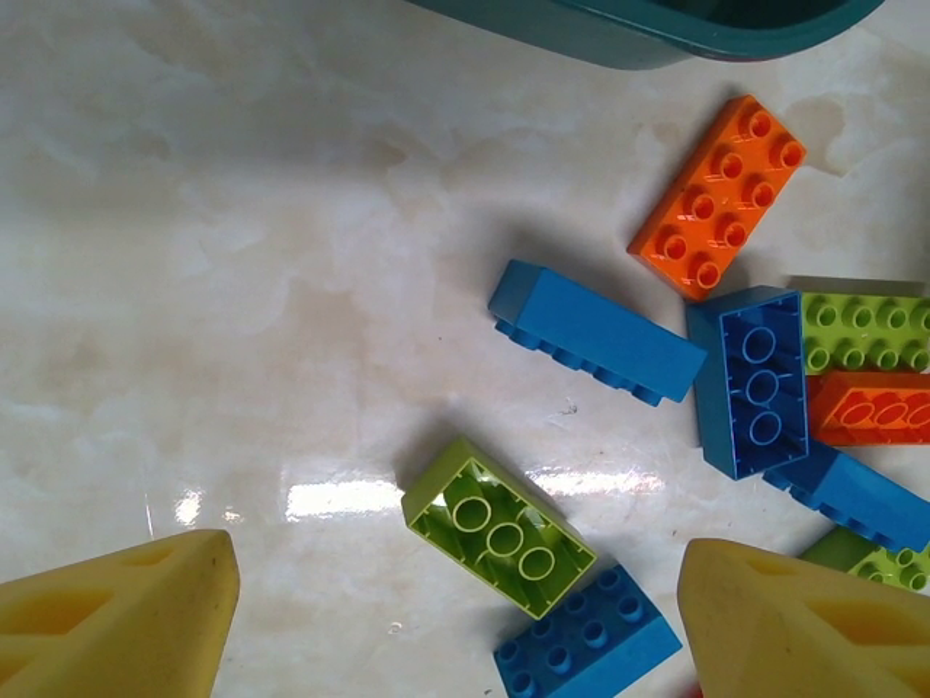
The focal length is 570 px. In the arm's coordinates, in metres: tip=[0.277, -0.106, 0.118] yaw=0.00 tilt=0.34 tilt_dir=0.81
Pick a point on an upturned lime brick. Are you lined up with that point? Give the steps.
Upturned lime brick: pixel (497, 528)
Going straight down, the gripper lands at: (384, 390)
Offset right in the picture: about 0.035 m
Offset up in the picture: about -0.044 m
Picture right, in the arm's axes = (cos(yaw), sin(yaw)) = (cos(0.00), sin(0.00)) = (1.000, 0.000)
Picture up, in the arm's axes = (-sin(yaw), cos(yaw)) = (0.000, 1.000)
Move = offset right * picture right + offset up * picture up = 0.035 * (1.000, 0.000) + (-0.044) * (0.000, 1.000) = (0.035, -0.044) m
Goal = tip + move = (0.277, -0.106) + (0.035, -0.044) = (0.312, -0.150) m
Length of the move = sqrt(0.035^2 + (-0.044)^2) = 0.056 m
Lined up (within 0.02 m)? 0.056 >= 0.02, so no
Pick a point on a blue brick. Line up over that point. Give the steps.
Blue brick: pixel (589, 633)
Going straight down, the gripper lands at: (384, 390)
Offset right in the picture: about 0.071 m
Offset up in the picture: about -0.091 m
Picture right, in the arm's axes = (cos(yaw), sin(yaw)) = (cos(0.00), sin(0.00)) = (1.000, 0.000)
Picture up, in the arm's axes = (-sin(yaw), cos(yaw)) = (0.000, 1.000)
Move = offset right * picture right + offset up * picture up = 0.071 * (1.000, 0.000) + (-0.091) * (0.000, 1.000) = (0.071, -0.091) m
Goal = tip + move = (0.277, -0.106) + (0.071, -0.091) = (0.348, -0.197) m
Length of the move = sqrt(0.071^2 + (-0.091)^2) = 0.115 m
Lined up to begin with (within 0.02 m)? 0.115 >= 0.02, so no
